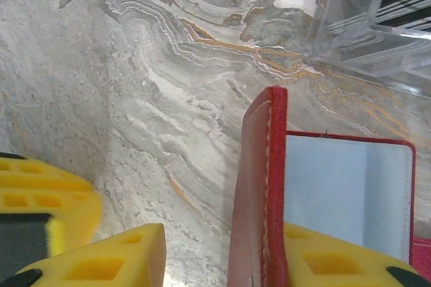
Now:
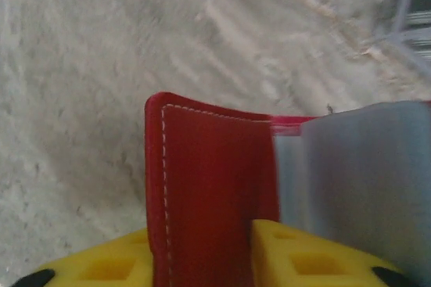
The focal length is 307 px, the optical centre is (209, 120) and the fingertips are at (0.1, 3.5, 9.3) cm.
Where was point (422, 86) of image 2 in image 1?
[371, 90]
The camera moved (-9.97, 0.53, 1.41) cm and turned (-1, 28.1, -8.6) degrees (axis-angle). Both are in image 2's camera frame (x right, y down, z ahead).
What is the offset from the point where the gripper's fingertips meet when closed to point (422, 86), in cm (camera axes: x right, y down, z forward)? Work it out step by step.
In image 1: (371, 90)
Lens distortion: small
With the camera's turn undone = (371, 90) rotated by (1, -28.1, 8.6) degrees = (211, 99)
Parallax in x = 211 - 422 = -211 px
Pixels from centre = 211 - 209 = 2 px
Depth = (focal length · move right - pixels from centre · move ahead) / parallax = (307 · (-9.97) - 2 · 1.41) / (-211) = (-3060.79 - 2.82) / (-211) = -3063.61 / (-211) = 14.5 cm
Right of the camera = (x - centre x) · depth / focal length = (422 - 209) · 14.5 / 307 = 10.1 cm
Down from the camera = (y - centre y) · depth / focal length = (86 - 120) · 14.5 / 307 = -1.6 cm
From the fingertips = (right, down, depth) - fingertips = (10.1, -1.6, 14.5) - (0.1, 3.5, 9.3) = (10.0, -5.1, 5.2) cm
Between the fingers? no
